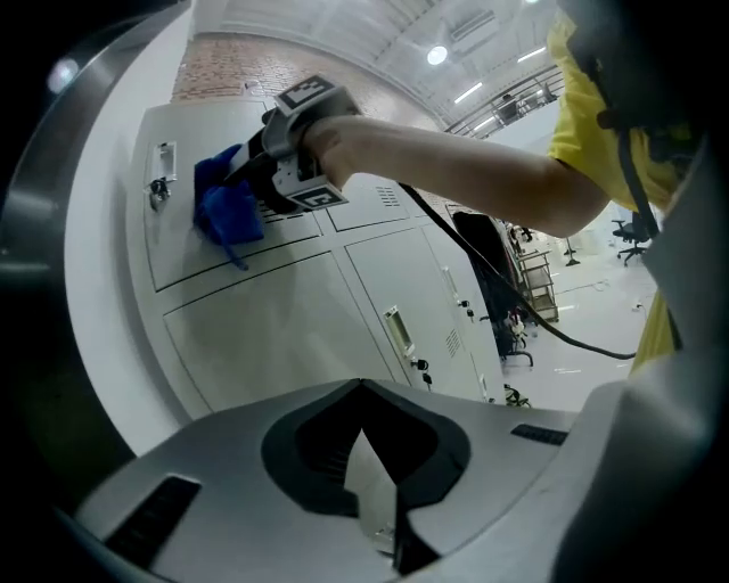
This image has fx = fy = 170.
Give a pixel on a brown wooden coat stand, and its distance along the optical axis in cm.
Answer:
I can't spot any brown wooden coat stand.
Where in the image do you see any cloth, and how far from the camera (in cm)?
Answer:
x=224, y=208, 16.7 cm
